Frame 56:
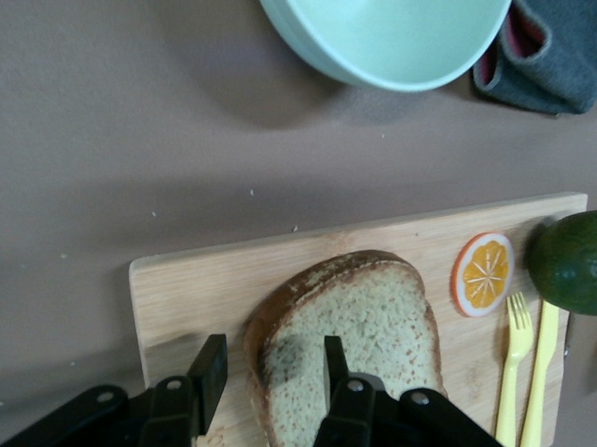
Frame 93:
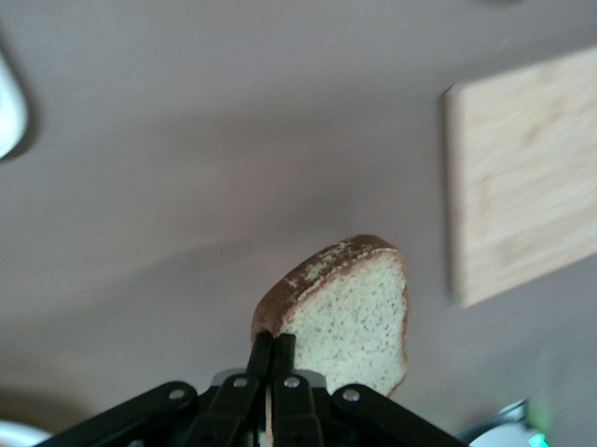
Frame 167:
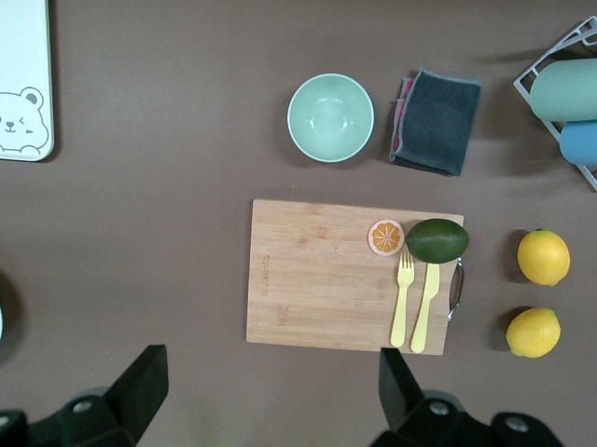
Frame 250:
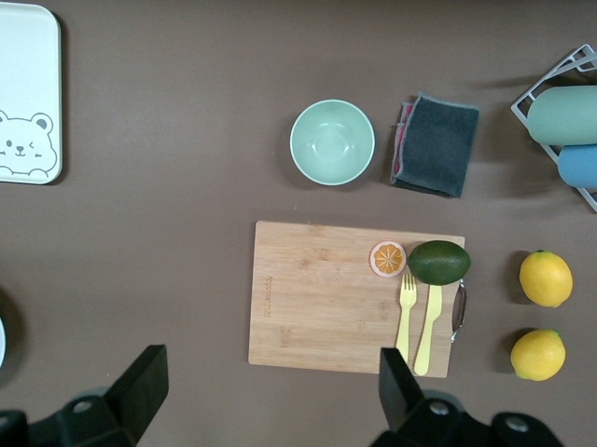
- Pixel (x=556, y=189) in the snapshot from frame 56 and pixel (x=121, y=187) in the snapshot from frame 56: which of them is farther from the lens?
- Pixel (x=556, y=189) in the snapshot from frame 56
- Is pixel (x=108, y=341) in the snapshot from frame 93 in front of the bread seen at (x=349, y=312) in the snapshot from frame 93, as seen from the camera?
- No
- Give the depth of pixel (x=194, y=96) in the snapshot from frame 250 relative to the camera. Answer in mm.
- Around 564 millimeters
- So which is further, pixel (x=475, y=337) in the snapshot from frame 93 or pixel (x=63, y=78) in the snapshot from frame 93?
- Pixel (x=475, y=337) in the snapshot from frame 93
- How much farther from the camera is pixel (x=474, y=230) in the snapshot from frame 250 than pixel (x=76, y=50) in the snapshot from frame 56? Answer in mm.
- 441 millimeters
